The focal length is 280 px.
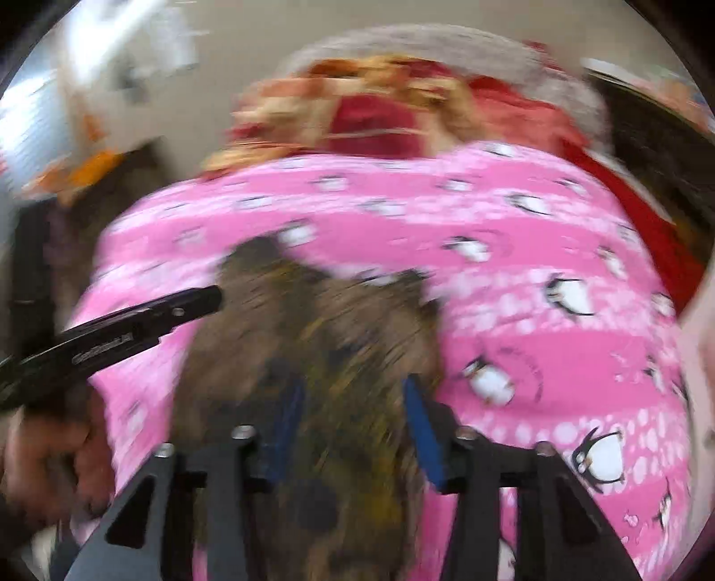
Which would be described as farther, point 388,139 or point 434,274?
point 388,139

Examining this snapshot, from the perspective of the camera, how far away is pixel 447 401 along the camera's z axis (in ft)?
0.624

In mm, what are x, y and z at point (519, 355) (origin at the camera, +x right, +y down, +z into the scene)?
(128, 38, 182)

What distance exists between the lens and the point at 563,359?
162 mm

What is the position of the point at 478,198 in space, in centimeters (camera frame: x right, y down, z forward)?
(14.9, -12.9, 28.5)

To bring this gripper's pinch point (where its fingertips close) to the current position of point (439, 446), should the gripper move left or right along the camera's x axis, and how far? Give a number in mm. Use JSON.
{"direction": "right", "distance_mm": 25}

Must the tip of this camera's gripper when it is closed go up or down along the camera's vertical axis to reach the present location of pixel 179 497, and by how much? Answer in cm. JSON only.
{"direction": "down", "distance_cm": 1.7}

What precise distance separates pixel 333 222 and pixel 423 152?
0.435 m

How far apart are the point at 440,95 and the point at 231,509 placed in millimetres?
810

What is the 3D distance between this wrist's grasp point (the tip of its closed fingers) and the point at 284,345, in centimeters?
10.8

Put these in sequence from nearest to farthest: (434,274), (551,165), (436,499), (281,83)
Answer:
(436,499), (434,274), (551,165), (281,83)

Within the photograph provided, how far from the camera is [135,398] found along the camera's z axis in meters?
0.234

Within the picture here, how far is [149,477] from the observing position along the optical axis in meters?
0.051

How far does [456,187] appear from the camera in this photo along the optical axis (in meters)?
0.318

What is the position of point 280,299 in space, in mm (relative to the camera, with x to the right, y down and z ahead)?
(-68, -7, 251)

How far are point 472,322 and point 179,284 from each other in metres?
0.373

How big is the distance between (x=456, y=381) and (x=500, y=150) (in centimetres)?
35.0

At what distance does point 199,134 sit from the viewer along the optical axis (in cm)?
121.0

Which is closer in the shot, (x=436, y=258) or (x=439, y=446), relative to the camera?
(x=439, y=446)

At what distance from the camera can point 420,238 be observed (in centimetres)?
27.5

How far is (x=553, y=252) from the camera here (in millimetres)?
210

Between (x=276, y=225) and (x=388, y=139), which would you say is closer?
(x=276, y=225)

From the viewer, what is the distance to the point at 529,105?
487 mm

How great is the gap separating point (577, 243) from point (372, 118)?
0.582 m

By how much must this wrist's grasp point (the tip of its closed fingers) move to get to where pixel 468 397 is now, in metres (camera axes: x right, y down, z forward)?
(0.085, 0.031, 0.056)

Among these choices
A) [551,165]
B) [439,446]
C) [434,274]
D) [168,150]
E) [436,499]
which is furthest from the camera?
[168,150]

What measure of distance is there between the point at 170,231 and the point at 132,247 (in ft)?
0.450
